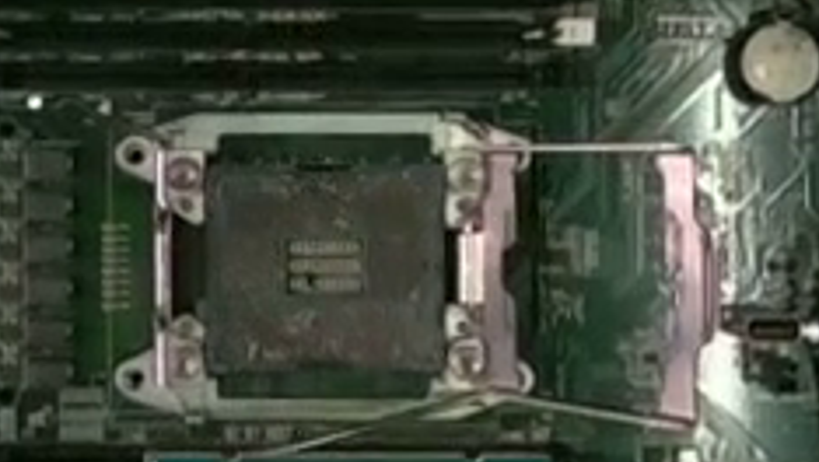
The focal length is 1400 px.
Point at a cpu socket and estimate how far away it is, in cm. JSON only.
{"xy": [327, 243], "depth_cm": 34.4}
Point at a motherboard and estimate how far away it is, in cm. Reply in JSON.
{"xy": [103, 190], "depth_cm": 34.5}
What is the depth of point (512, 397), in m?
0.34
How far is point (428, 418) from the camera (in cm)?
34.4
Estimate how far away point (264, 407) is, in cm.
34.3
